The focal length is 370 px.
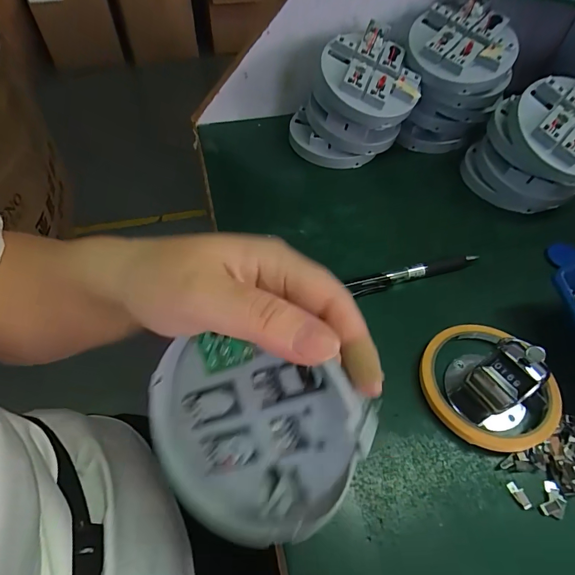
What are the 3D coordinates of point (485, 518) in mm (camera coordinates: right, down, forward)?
(120, 139, 223)

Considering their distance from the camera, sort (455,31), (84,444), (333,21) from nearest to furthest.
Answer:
(84,444), (455,31), (333,21)

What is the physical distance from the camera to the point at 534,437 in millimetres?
236

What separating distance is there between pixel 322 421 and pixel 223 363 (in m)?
0.055

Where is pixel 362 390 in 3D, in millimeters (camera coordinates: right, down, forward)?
(33, 45, 162)

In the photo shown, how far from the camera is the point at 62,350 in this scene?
27.7cm

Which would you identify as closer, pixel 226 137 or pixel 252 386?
pixel 252 386

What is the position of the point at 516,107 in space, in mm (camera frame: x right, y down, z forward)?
(204, -161, 330)

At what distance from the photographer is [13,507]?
16.3cm

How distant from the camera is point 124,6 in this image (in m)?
1.877

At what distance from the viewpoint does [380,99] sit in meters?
0.345

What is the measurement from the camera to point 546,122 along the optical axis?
32.2 centimetres

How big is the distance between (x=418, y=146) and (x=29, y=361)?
0.439 m

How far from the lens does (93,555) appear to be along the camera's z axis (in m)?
0.239

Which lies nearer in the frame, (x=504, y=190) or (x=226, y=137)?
(x=504, y=190)

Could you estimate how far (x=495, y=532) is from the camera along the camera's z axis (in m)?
0.219

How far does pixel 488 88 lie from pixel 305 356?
1.215 ft

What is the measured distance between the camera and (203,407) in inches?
7.58

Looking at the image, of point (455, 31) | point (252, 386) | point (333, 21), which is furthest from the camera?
point (333, 21)

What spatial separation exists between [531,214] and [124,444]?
44.2 cm

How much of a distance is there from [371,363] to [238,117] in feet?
1.242

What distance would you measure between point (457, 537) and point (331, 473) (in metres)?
0.111

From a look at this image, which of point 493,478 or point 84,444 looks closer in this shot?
point 493,478
